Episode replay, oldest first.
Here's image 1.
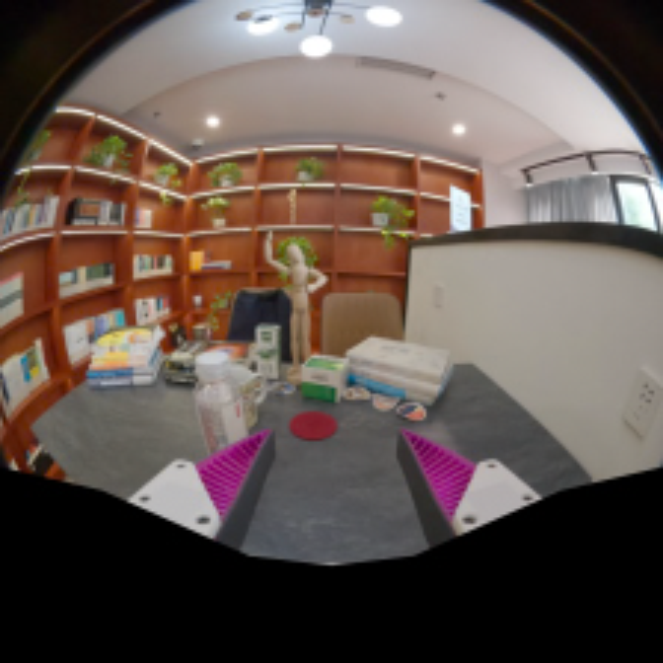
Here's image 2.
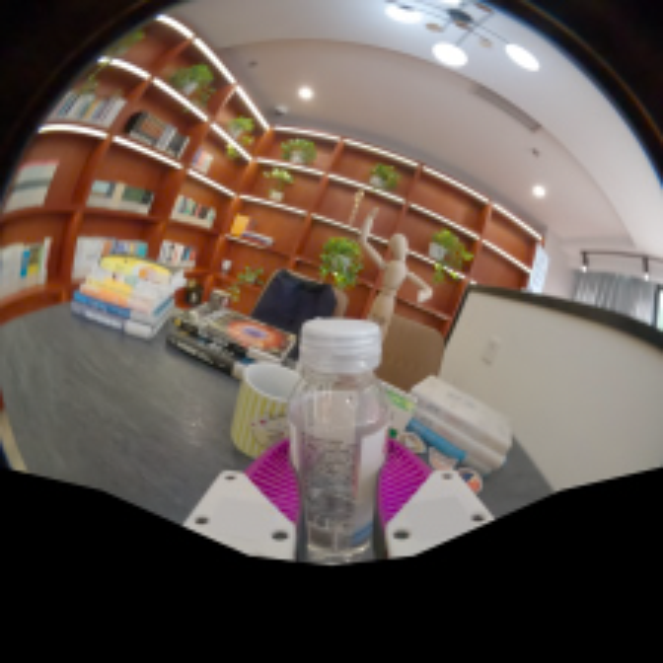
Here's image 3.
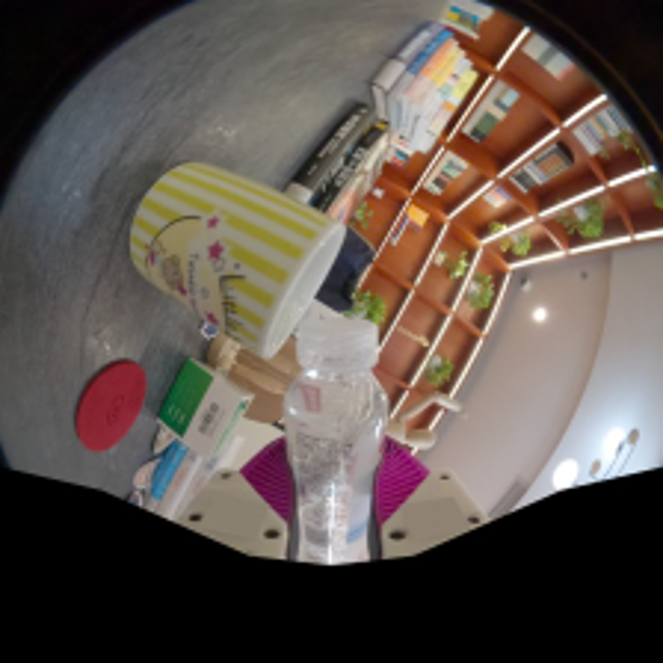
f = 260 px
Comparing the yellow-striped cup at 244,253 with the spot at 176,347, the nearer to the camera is the yellow-striped cup at 244,253.
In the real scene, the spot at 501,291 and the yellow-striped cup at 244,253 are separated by 290.0 cm, point to point.
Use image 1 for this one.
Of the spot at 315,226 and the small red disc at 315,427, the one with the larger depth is the spot at 315,226.
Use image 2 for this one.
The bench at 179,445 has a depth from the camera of 23.2 cm.
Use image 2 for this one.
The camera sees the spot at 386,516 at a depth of 6.9 cm.
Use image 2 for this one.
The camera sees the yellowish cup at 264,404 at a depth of 24.8 cm.
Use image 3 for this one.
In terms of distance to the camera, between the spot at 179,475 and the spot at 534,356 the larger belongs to the spot at 534,356.
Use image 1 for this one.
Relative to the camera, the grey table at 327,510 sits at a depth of 27.0 cm.
